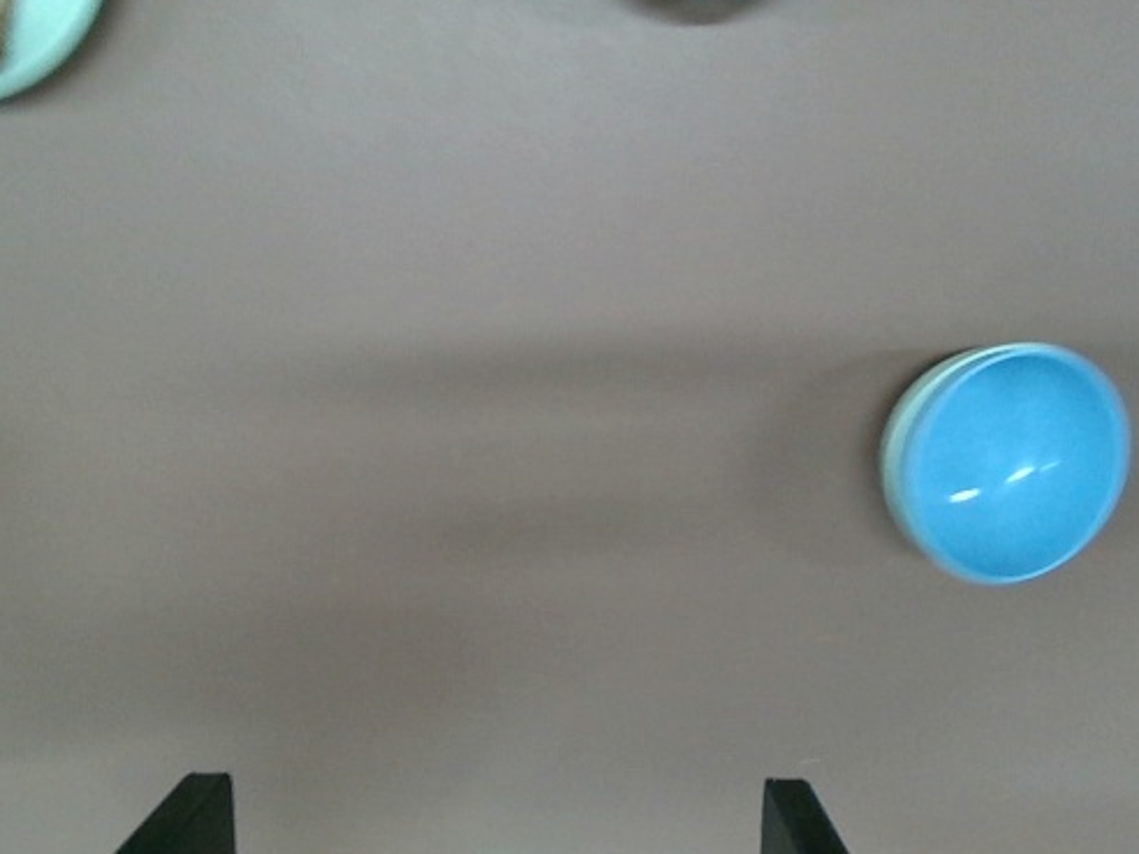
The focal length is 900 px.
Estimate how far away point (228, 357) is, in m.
0.523
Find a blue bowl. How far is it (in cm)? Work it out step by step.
Position in the image: (1005, 447)
Edge pixels: (883, 462), (1128, 462)
Size in pixels = 1128 − 883 = 245 px
Actual size ≈ 13.8 cm
Distance from the camera = focal length × actual size ÷ size in pixels = 900 × 13.8 ÷ 245 = 50.7 cm
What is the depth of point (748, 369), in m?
0.543
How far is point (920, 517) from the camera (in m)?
0.527
